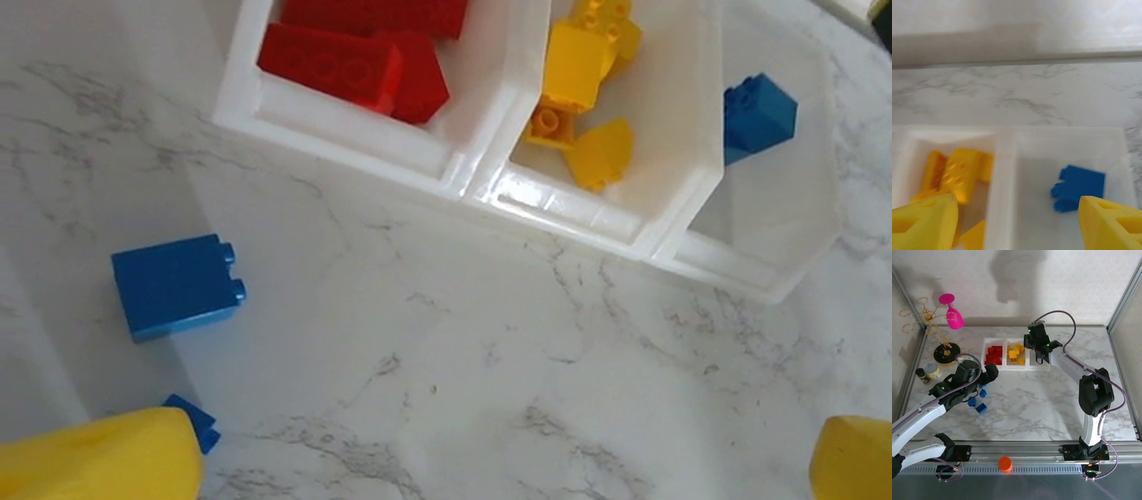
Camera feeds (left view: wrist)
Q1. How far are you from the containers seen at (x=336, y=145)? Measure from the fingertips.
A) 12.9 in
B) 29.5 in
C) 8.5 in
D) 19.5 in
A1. C)

